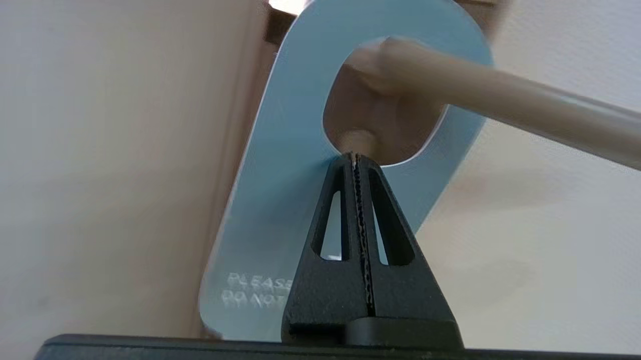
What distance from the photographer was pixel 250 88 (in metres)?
0.46
